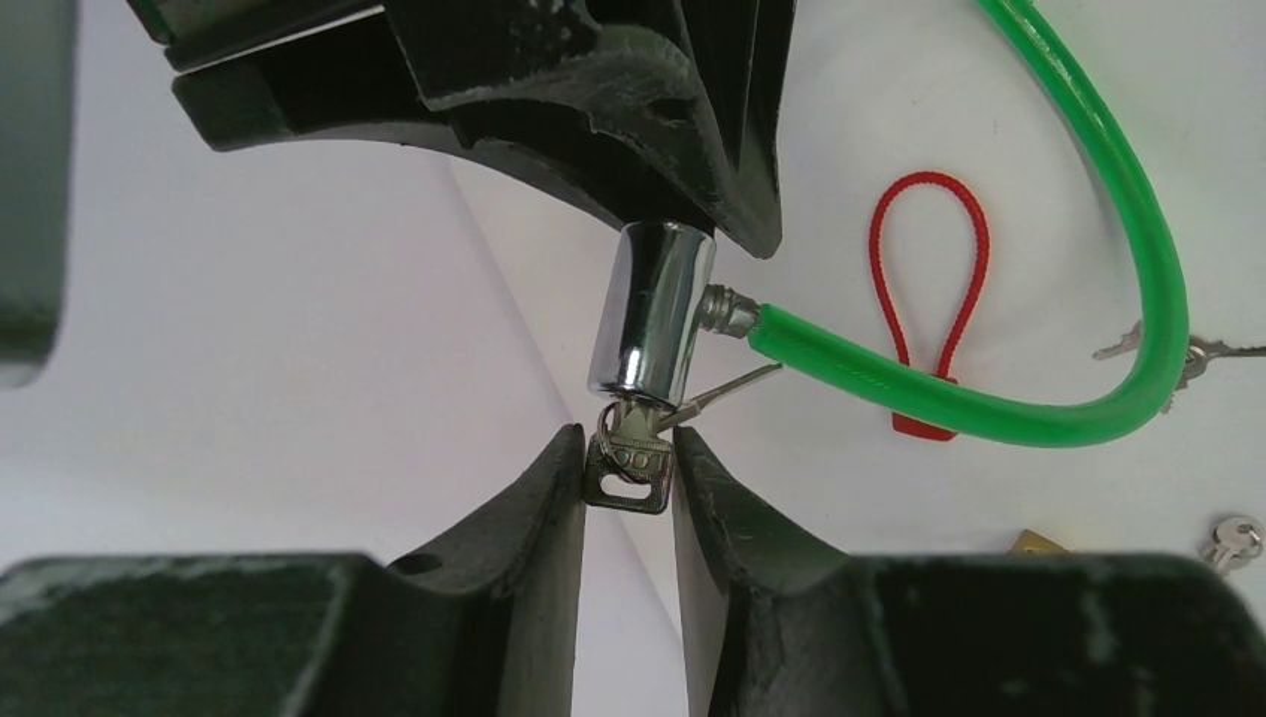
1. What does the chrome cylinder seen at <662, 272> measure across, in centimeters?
2.0
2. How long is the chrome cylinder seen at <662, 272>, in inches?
1.6
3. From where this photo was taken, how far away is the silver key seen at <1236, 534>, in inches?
10.7
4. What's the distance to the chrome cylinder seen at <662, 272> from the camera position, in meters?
0.139
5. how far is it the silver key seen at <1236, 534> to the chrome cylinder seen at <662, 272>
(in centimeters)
29.8
